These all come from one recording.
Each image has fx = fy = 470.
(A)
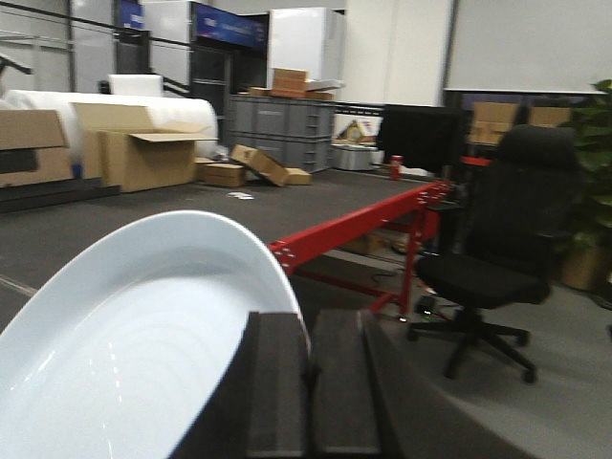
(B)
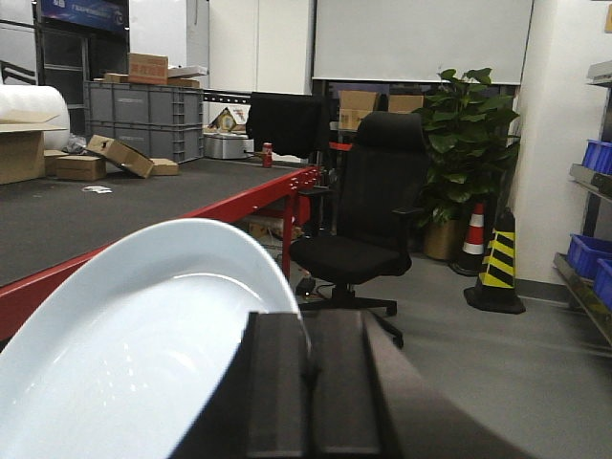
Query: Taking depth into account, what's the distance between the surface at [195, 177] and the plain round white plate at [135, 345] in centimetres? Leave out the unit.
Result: 216.5
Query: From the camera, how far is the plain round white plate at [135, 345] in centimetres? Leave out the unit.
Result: 22.0
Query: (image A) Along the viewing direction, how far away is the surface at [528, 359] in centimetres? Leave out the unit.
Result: 215.8
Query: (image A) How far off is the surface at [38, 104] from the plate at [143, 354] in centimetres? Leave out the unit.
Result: 185.1
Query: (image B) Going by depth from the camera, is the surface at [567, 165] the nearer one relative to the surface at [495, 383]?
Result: nope
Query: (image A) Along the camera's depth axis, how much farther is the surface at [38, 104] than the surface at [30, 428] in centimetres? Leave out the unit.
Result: 155.3
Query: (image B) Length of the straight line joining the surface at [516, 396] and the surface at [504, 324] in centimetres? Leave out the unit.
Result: 70.3
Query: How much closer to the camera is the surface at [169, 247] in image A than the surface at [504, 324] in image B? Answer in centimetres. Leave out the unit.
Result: 239.7
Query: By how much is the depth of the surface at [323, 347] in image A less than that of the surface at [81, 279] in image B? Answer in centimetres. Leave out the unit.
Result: 13.9
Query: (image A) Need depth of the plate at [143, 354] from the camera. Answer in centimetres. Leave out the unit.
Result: 23.1
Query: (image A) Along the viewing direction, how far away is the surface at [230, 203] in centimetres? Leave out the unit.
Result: 190.4
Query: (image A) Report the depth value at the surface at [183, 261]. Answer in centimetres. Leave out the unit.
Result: 24.9
